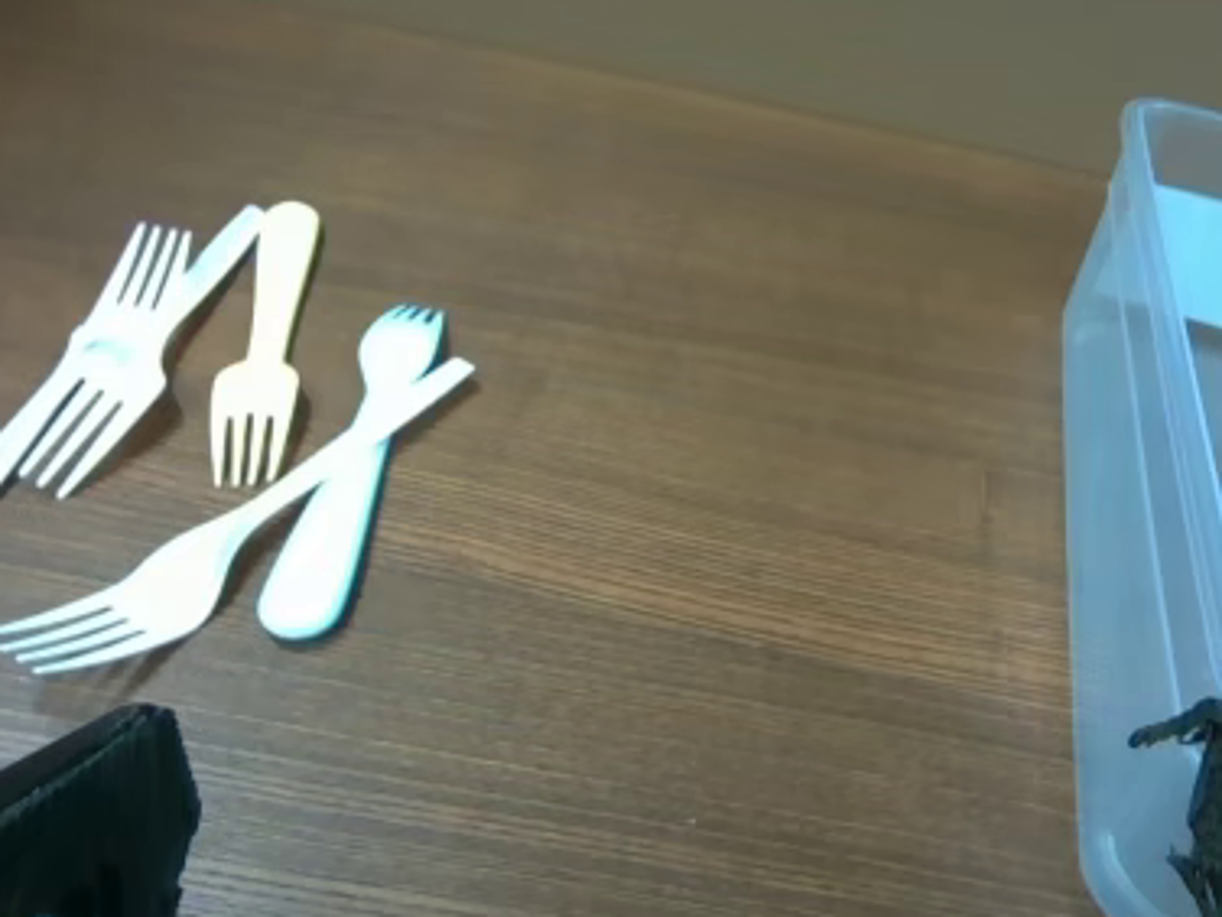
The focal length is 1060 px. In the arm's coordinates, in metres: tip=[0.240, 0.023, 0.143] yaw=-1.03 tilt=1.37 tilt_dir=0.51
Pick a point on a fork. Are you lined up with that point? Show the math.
Fork: pixel (151, 609)
Going straight down, the gripper lands: below the image
Offset right in the image ≈ -0.122 m
Offset up in the image ≈ 0.128 m
Image right, in the arm's axes = (cos(yaw), sin(yaw)) = (cos(-1.03), sin(-1.03)) = (0.515, -0.857)
Image up, in the arm's axes = (-sin(yaw), cos(yaw)) = (0.857, 0.515)
Move = offset right × image right + offset up × image up = -0.122 × (0.515, -0.857) + 0.128 × (0.857, 0.515) = (0.047, 0.170) m
New position = tip + move = (0.240, 0.023) + (0.047, 0.170) = (0.287, 0.193) m
Length of the move = √(0.047² + 0.170²) = 0.176 m
Lined up (within 0.02 m)? 0.176 ≥ 0.02, so no
